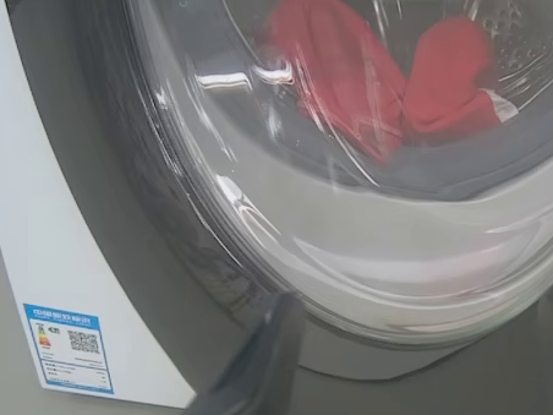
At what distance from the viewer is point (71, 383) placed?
667mm

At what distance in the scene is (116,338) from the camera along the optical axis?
61.2 cm

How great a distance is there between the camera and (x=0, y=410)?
0.69 metres

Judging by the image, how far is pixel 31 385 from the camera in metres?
0.71

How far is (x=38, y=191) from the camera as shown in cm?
53.3

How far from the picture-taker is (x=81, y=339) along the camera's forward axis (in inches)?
24.60

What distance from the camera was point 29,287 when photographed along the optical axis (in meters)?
0.60

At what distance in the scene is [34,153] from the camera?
511 mm
